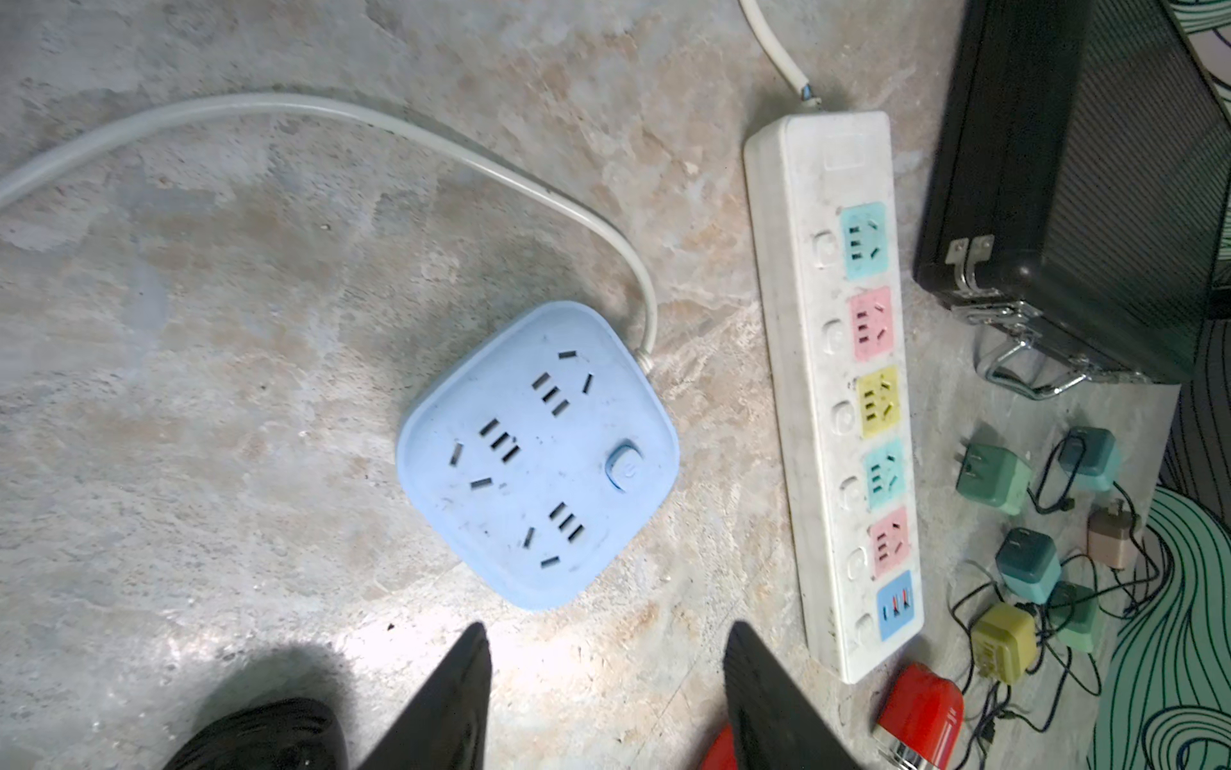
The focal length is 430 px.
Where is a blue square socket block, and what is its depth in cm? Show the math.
Pixel: (1028, 563)
Edge pixels: (1014, 593), (1044, 534)
Span in the image = √((1044 − 1014)² + (593 − 534)²) = 66 px
Actual span ≈ 5.3 cm
Distance from the camera = focal length × actual span / span in the image = 430 × 5.3 / 66 = 34.5 cm
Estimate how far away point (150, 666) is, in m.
0.147
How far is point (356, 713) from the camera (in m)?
0.175
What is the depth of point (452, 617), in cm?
18.7
